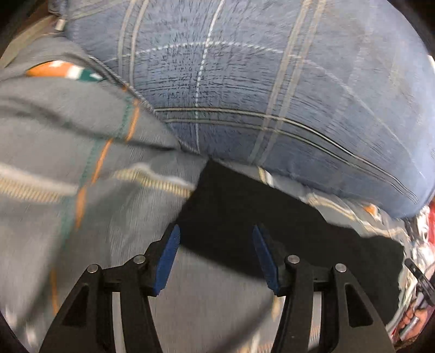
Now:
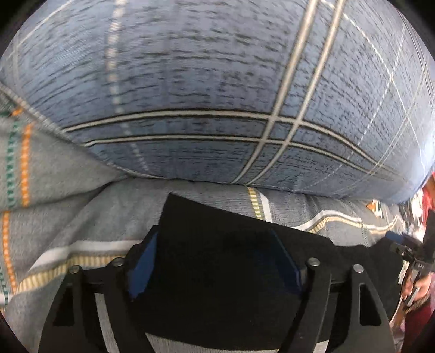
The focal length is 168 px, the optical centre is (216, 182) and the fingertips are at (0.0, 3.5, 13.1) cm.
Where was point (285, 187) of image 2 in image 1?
[284, 169]
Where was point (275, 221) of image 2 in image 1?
[275, 188]
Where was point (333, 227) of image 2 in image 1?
[325, 210]
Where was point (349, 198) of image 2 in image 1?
[345, 196]
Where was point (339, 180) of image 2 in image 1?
[324, 167]
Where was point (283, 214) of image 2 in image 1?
[282, 187]
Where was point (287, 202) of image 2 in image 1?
[286, 181]
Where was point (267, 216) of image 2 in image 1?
[270, 184]
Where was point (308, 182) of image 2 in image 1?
[299, 165]
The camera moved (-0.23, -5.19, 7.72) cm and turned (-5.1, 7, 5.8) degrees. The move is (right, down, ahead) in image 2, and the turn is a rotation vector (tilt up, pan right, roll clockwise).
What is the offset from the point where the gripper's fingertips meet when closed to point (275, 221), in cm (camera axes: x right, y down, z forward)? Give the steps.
In image 1: (275, 188)
Lens distortion: small
Corrected for the turn = (275, 188) rotated by (5.1, -7, -5.8) degrees = (252, 168)
Shift in y = 168 - 221 = -53 px
Pixels from centre = 168 - 182 = -14 px
Depth = (focal length * move down - pixels from centre * move ahead) / shift = (168 * (-5.19) - (-14) * 7.72) / (-53) = (-871.92 - (-108.08)) / (-53) = -763.84 / (-53) = 14.4 cm
Right of the camera ~ 5.4 cm
Down from the camera ~ 3.6 cm
From the fingertips = (right, down, depth) - fingertips = (5.4, 3.6, 14.4) - (0.0, 3.5, 13.1) = (5.4, 0.1, 1.3) cm
Is that point where the fingertips would close? no
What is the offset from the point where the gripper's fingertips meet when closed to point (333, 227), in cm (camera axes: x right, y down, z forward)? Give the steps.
In image 1: (325, 210)
Lens distortion: too large to triangulate
Estimated depth ~ 17.6 cm
Right of the camera ~ 15.5 cm
Down from the camera ~ 6.0 cm
From the fingertips = (right, down, depth) - fingertips = (15.5, 6.0, 17.6) - (0.0, 3.5, 13.1) = (15.5, 2.5, 4.5) cm
Is that point where the fingertips would close? no
